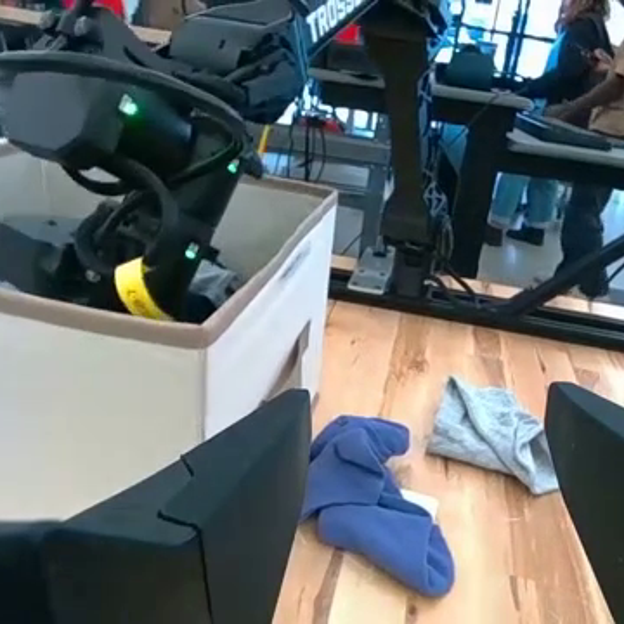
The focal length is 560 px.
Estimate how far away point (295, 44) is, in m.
0.372
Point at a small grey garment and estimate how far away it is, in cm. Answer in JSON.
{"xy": [487, 434], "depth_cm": 51.4}
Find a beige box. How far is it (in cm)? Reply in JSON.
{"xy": [14, 399], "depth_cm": 27.5}
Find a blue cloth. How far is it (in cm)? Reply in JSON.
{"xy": [371, 522], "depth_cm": 41.1}
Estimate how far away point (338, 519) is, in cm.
41.4
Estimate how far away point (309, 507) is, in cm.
42.5
